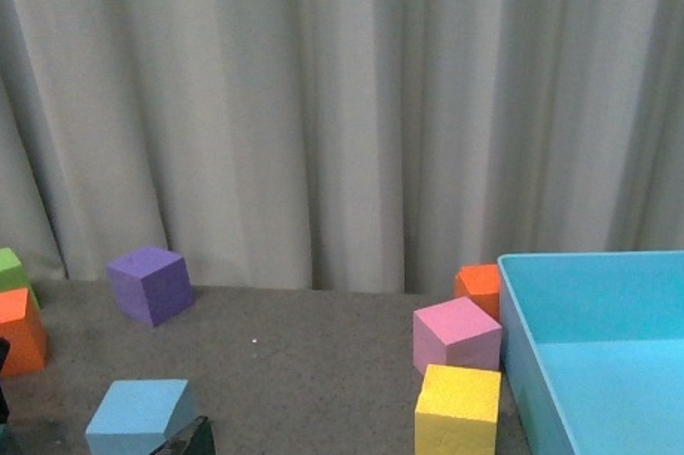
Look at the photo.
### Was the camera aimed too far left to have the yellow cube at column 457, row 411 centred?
Yes

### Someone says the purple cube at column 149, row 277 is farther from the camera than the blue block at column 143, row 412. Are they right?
Yes

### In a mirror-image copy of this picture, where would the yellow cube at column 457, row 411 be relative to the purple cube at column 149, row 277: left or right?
Left

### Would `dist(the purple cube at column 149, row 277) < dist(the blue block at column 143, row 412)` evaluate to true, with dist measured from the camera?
No

